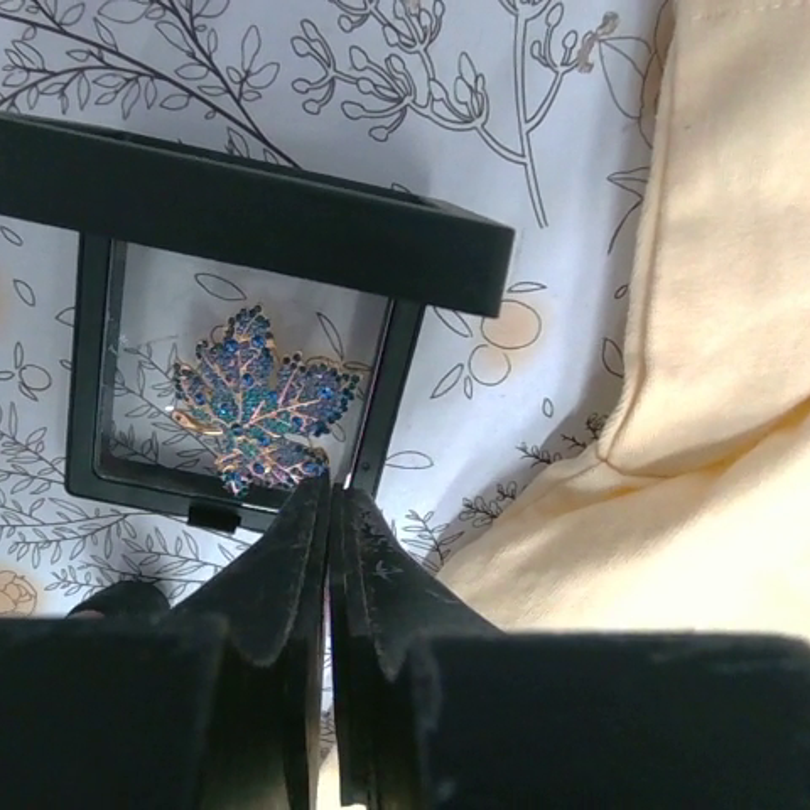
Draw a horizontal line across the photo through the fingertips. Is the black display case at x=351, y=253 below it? No
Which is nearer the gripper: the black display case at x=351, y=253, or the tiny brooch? The tiny brooch
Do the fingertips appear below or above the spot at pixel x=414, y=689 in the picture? Above
